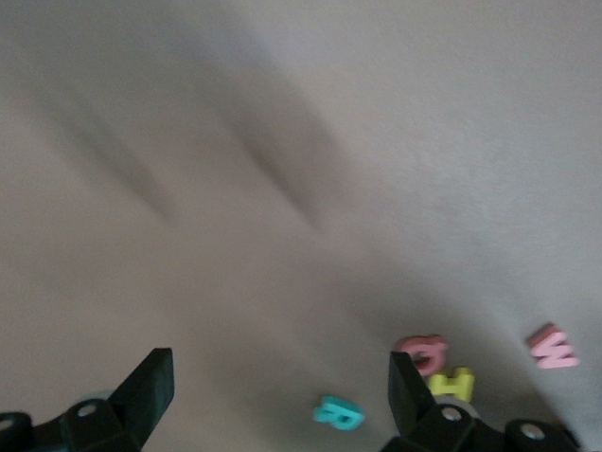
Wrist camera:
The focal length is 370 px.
Q: At what distance from the camera does the spot at 110,56 appear?
A: 20.4 cm
Q: Which one is farther, camera-wise: the spot at 426,303 or the spot at 165,118?
A: The spot at 426,303
Q: Guess how far the spot at 522,193 is from the lens.
A: 22.3 cm
Q: Give me the range from the camera to the spot at 33,321.
A: 28.7 cm
